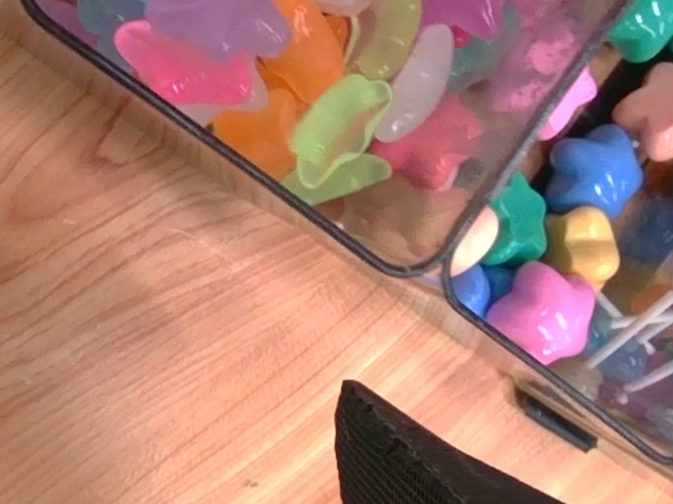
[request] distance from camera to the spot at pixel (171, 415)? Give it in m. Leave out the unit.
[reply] 0.191
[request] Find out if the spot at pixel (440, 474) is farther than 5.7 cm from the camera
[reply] Yes.
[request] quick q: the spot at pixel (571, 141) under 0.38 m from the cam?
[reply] Yes.
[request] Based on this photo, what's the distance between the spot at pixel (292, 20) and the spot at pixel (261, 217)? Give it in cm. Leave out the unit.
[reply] 5.0
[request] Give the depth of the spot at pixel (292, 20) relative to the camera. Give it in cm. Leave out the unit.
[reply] 15.3
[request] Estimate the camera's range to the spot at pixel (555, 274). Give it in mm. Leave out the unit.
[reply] 197
